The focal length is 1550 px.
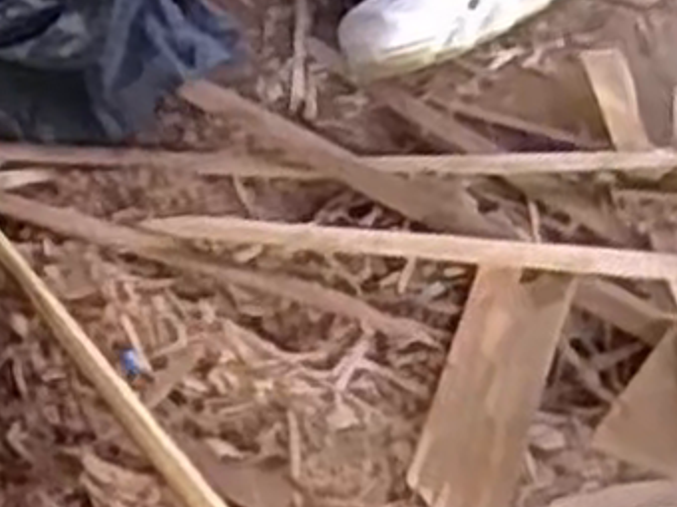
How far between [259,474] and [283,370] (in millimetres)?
83

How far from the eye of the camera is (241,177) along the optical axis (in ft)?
3.615

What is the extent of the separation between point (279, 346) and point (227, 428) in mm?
80

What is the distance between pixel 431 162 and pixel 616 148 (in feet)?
0.427

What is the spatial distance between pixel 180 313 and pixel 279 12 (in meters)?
0.380

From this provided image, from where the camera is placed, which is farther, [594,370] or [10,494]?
[594,370]

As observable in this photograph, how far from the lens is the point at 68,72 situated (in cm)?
112.2

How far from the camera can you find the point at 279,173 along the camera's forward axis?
3.623ft

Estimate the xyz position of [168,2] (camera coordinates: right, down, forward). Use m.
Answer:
(-0.125, -0.186, 1.138)

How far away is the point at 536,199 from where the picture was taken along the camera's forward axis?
1.056 metres

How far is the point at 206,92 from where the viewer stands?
113.4cm

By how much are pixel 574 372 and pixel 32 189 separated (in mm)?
391

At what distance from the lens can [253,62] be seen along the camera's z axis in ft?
3.949

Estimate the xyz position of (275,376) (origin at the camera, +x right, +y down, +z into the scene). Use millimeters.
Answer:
(-39, 76, 959)

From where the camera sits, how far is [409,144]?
1.152 metres

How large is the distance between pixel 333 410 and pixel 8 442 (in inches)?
7.75

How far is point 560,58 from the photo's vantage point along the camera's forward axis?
48.08 inches

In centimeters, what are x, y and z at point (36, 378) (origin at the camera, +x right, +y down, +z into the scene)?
(-18.8, 7.9, 95.7)

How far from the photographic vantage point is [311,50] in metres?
1.215
